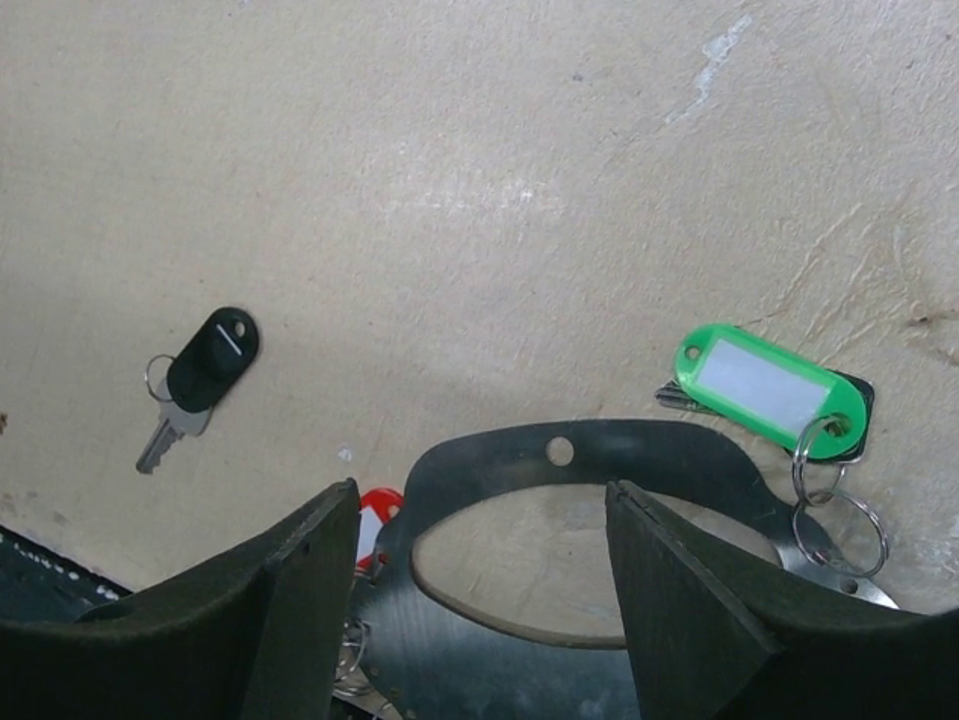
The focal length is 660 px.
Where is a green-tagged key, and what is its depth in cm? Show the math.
Pixel: (754, 381)
Edge pixels: (678, 350), (864, 434)
Apparent size = sqrt((864 - 678)**2 + (434 - 350)**2) = 204 px
True size ~ 4.9 cm
Distance = focal length * true size / apparent size = 660 * 4.9 / 204 = 15.9 cm
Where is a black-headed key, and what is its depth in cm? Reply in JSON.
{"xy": [218, 353], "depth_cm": 23.6}
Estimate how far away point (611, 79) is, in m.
0.174
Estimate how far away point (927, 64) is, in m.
0.148
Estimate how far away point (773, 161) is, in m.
0.163
